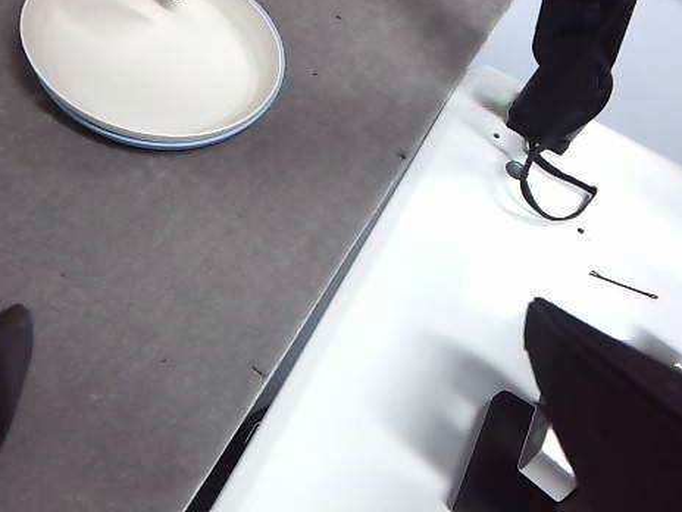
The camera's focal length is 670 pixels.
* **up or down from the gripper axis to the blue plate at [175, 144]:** Down
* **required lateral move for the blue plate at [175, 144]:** Left
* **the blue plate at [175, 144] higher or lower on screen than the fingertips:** Higher
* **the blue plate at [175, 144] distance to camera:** 499 millimetres
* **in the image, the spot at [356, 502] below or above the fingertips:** Below
